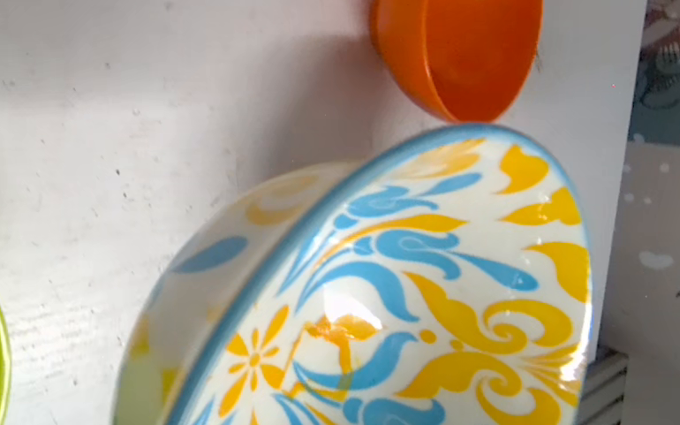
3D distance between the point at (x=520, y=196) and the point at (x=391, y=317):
2 inches
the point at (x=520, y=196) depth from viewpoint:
6 inches
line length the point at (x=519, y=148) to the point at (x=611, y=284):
28 inches
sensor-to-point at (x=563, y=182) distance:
6 inches
